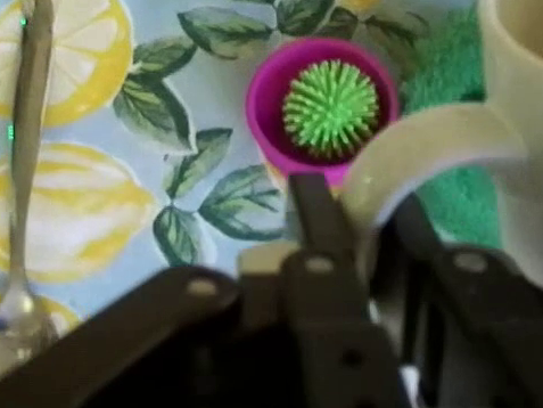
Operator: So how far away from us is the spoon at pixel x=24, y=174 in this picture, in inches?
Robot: The camera is 13.8 inches from the spoon at pixel x=24, y=174.
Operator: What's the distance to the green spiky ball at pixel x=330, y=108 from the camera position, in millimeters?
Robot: About 329 millimeters.
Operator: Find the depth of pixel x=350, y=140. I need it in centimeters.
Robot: Roughly 32.8 centimeters from the viewpoint.
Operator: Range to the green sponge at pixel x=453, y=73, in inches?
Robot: Maybe 12.9 inches.
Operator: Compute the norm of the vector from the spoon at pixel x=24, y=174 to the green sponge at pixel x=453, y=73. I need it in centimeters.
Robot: About 18.2 centimeters.
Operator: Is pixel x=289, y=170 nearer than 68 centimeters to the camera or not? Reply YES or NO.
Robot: YES
